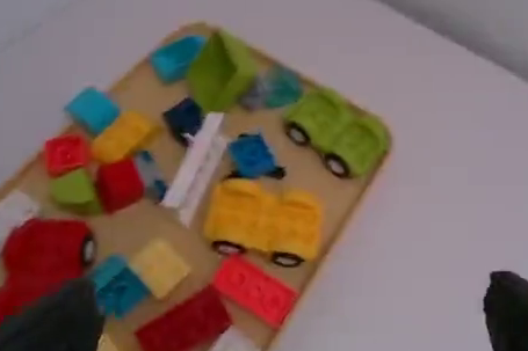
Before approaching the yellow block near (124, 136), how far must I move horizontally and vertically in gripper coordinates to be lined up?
left: 15.3 cm; down: 11.0 cm
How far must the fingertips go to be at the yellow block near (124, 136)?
around 35.4 cm
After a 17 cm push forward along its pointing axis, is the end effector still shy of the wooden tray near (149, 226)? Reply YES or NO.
YES
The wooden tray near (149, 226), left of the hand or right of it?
left
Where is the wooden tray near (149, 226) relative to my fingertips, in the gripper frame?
left: 12.4 cm; down: 17.1 cm; forward: 24.5 cm
